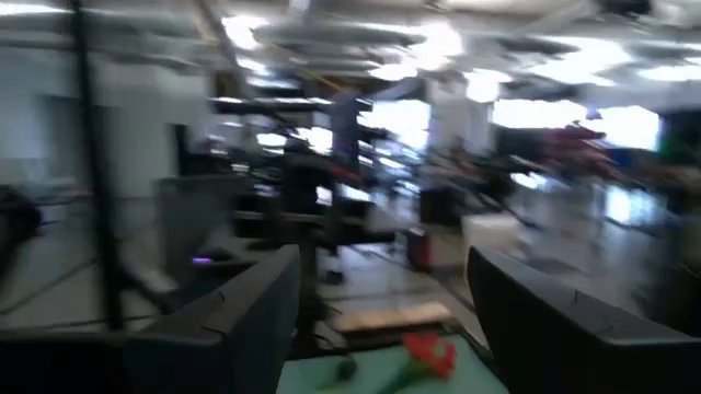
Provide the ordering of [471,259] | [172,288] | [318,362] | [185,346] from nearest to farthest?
[185,346] < [471,259] < [318,362] < [172,288]

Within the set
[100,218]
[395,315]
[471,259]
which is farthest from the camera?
[395,315]

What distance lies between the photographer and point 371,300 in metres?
2.93

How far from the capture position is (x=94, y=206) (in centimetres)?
62.8

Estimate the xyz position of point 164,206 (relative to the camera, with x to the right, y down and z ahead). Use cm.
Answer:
(-94.0, 3.8, 177.0)

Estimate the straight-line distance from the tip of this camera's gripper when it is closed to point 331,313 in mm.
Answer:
865

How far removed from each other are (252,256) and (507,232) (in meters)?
2.38

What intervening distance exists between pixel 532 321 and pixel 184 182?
6.714ft

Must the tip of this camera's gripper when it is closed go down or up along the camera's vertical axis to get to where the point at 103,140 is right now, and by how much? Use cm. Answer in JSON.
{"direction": "up", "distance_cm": 12.1}

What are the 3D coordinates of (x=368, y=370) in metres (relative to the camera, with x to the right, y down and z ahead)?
(0.029, 0.344, 0.714)

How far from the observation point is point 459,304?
9.331 ft

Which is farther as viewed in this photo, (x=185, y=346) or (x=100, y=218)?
(x=100, y=218)

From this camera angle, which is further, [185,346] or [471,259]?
[471,259]

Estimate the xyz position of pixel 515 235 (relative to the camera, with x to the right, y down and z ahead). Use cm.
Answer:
(135.0, 31.2, 298.5)

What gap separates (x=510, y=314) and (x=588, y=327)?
23 mm

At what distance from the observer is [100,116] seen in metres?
0.62

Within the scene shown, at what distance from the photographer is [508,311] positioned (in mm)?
83

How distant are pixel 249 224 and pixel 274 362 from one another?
1.446 ft

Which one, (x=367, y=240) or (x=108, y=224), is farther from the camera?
(x=367, y=240)

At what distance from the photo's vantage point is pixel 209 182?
1.98m

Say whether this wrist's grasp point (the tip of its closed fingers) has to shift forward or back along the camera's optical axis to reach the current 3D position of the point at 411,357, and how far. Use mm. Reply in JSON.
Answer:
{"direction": "forward", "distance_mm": 640}

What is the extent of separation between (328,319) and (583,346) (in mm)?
886

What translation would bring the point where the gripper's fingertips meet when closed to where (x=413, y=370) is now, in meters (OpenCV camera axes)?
(0.107, 0.321, 0.594)

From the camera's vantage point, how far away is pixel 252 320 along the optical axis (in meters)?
0.07

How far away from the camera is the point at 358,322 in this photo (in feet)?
2.92

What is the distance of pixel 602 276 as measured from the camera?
336.5 centimetres
